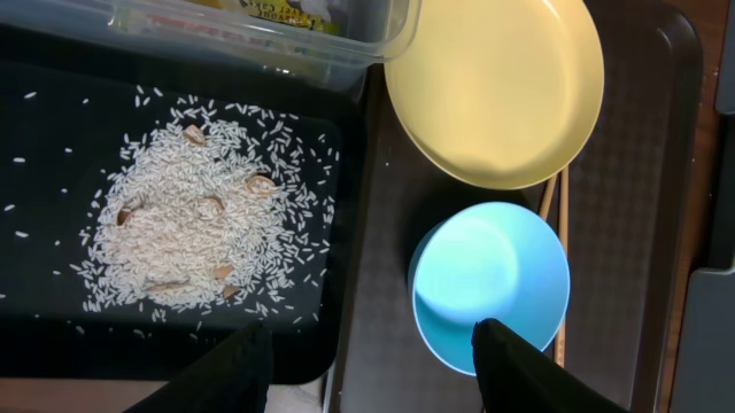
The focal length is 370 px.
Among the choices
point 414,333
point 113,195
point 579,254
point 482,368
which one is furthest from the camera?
point 579,254

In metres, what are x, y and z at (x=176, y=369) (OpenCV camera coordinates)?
(-0.119, 0.100, 0.227)

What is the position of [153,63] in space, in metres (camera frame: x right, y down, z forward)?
(-0.129, -0.085, 0.219)

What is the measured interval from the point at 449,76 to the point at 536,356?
0.840 ft

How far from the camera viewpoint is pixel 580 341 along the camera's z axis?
0.325 m

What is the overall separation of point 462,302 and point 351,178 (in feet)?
0.441

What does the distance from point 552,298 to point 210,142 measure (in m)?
0.269

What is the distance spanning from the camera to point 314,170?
0.270 m

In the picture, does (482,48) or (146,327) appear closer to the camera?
(146,327)

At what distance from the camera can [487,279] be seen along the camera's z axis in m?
0.302

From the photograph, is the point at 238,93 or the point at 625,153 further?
the point at 625,153

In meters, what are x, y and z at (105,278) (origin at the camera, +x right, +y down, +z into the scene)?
(-0.172, 0.046, 0.240)

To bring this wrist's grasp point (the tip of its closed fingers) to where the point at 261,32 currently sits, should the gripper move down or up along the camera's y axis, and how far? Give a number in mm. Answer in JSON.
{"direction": "up", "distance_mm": 111}

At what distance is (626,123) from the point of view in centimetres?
33.1

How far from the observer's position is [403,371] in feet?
0.947

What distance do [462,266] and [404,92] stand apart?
0.142 metres

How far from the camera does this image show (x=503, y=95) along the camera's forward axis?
301mm

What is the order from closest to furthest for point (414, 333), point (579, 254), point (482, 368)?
point (482, 368) < point (414, 333) < point (579, 254)

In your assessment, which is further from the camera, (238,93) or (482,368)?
(238,93)

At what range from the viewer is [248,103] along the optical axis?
256 millimetres

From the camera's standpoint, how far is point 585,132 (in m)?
0.297

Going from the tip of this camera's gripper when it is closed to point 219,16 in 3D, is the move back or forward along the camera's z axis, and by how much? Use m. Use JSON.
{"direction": "forward", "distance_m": 0.062}

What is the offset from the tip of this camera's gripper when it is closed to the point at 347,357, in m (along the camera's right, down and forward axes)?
(-0.016, 0.078, 0.183)

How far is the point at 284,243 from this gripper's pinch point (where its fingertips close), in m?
0.181

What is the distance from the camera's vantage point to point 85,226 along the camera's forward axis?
237 mm

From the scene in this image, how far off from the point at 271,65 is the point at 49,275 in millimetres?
193

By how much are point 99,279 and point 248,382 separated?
0.722 feet
